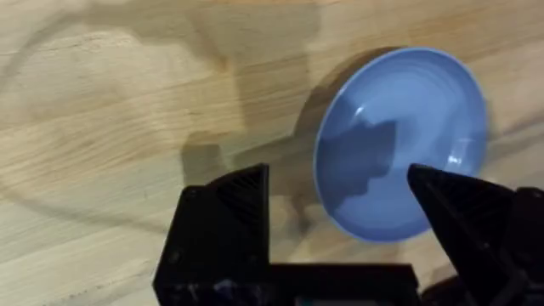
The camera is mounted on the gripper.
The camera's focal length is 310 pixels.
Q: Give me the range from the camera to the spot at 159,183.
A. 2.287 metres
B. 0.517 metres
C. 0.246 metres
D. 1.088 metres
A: C
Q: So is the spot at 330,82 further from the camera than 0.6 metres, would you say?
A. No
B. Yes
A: A
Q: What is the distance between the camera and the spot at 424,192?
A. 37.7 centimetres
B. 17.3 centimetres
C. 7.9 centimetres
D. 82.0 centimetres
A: B
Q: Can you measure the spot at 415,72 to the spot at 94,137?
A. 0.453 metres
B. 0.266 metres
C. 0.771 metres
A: B
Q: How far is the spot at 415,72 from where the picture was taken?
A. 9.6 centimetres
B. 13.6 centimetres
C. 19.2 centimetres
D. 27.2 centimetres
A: D
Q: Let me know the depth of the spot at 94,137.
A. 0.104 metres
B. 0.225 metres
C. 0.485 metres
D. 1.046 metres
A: B
